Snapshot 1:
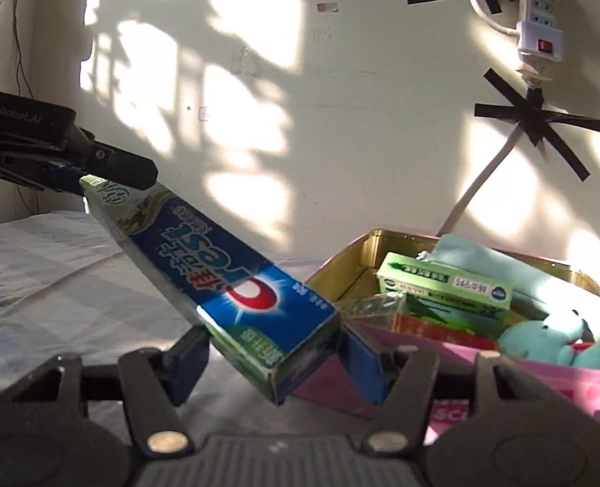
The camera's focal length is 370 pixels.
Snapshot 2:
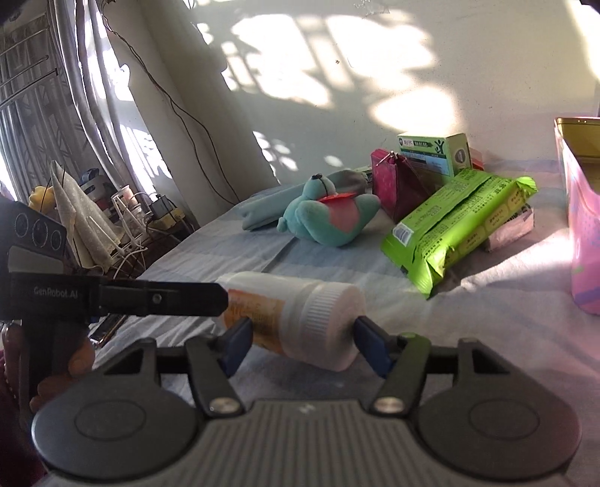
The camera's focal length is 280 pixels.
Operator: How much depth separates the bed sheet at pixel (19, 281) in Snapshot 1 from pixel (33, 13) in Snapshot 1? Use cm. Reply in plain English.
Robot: 25.5 centimeters.
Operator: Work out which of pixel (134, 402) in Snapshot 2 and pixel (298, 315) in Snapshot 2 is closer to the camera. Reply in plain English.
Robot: Pixel (134, 402) in Snapshot 2, it seems.
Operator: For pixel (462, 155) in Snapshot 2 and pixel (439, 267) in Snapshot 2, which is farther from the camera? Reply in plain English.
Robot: Pixel (462, 155) in Snapshot 2 is farther.
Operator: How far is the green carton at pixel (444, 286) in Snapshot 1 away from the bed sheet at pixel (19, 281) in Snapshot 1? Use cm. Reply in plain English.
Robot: Estimated: 49.7 centimeters.
